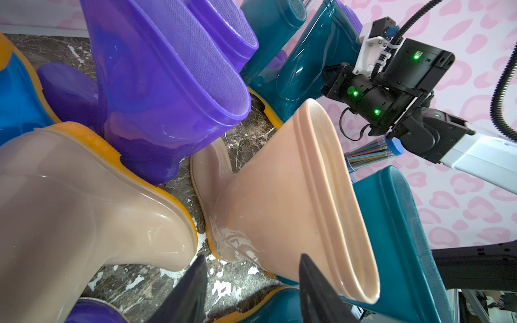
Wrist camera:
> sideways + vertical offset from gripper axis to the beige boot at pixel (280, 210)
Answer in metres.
0.029 right / 0.035 down
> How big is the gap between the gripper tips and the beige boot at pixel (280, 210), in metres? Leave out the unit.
0.091
